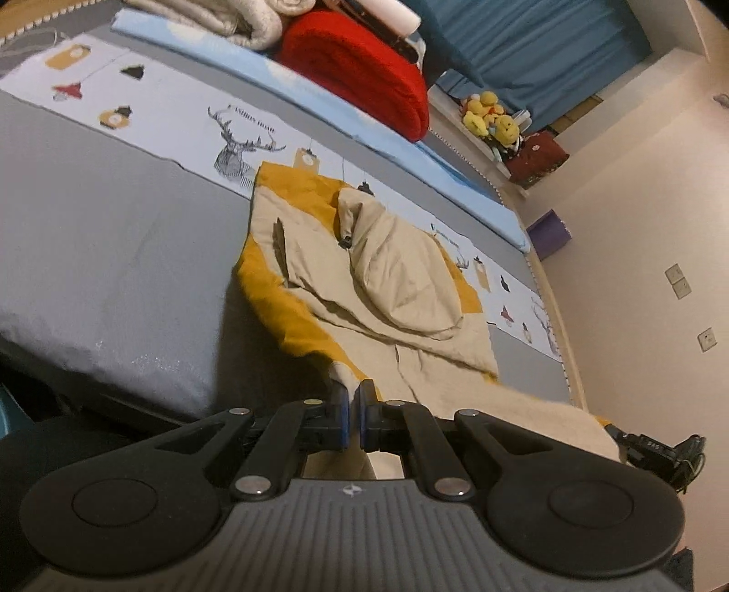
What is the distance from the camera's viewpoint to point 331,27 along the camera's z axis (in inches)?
30.13

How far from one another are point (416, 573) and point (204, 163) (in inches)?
24.42

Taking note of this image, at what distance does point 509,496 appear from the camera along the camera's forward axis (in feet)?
0.178

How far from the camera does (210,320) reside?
407 millimetres

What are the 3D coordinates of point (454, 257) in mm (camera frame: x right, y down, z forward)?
(286, -141, 953)

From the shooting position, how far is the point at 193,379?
0.357 m

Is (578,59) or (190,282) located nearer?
(190,282)

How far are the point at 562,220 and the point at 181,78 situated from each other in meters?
2.084

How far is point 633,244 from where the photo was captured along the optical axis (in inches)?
54.32

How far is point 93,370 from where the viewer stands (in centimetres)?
28.3

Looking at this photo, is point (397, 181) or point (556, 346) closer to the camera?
point (397, 181)

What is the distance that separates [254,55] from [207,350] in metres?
0.847

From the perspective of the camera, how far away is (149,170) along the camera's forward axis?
1.429 ft

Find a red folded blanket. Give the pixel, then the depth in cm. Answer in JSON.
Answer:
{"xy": [365, 68], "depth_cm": 86.5}

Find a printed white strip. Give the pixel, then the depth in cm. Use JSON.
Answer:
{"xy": [182, 123], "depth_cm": 52.3}

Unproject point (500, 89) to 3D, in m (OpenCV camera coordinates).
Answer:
(1.060, -1.577, 1.960)

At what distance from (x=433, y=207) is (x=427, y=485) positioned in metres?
1.070

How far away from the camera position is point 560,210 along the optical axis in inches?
71.88

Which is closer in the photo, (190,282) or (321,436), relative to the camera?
(321,436)
